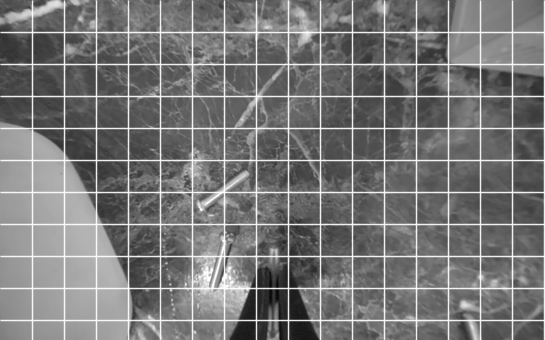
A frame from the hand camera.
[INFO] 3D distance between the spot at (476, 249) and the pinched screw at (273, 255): 4.5 inches
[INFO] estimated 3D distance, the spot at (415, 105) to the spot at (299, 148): 2.6 inches
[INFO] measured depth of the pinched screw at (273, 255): 4.3 inches
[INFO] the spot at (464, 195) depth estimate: 4.2 inches
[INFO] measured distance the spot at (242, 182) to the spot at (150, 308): 3.7 inches
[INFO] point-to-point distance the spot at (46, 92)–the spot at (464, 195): 9.8 inches
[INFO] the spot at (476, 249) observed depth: 4.2 inches
